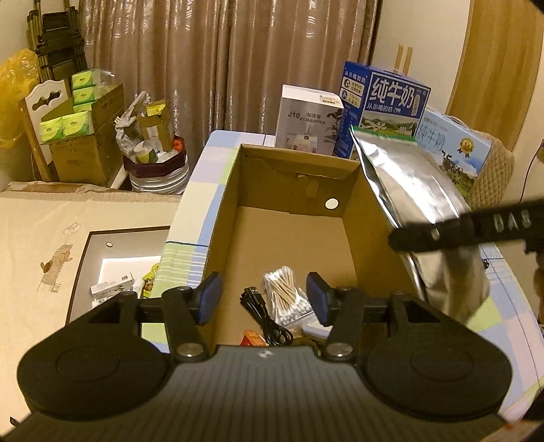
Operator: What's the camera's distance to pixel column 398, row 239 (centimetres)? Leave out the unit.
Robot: 15.1
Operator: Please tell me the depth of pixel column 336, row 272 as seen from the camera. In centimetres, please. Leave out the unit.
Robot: 38.3
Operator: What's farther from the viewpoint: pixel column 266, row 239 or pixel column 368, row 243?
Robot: pixel column 266, row 239
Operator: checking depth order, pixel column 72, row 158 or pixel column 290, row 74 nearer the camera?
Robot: pixel column 72, row 158
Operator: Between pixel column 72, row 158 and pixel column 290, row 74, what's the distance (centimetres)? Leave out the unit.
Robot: 125.3
